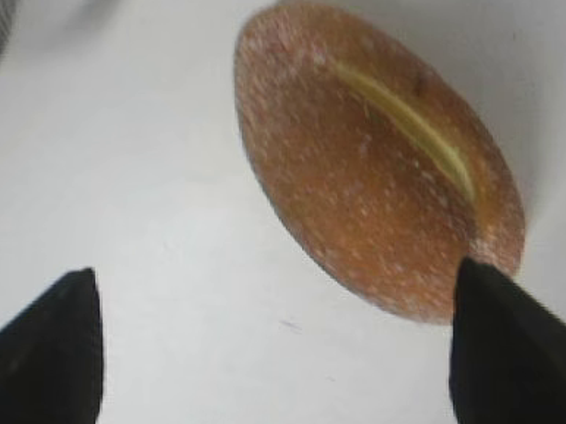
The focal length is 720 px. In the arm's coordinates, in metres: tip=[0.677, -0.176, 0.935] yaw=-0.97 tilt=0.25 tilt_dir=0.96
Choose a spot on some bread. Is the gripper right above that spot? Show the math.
Bread: at (380, 157)
Going straight down, the gripper lands at: (296, 201)
Offset right in the picture: about 0.023 m
Offset up in the picture: about 0.014 m
Picture right, in the arm's axes = (cos(yaw), sin(yaw)) = (cos(-0.97), sin(-0.97)) = (0.565, -0.825)
Picture up, in the arm's axes = (-sin(yaw), cos(yaw)) = (0.825, 0.565)
Move = offset right * picture right + offset up * picture up = 0.023 * (0.565, -0.825) + 0.014 * (0.825, 0.565) = (0.025, -0.011) m
Target = tip + move = (0.677, -0.176) + (0.025, -0.011) = (0.702, -0.187) m
Distance to move = sqrt(0.025^2 + (-0.011)^2) = 0.027 m
Lined up (within 0.02 m)? 0.027 >= 0.02, so no
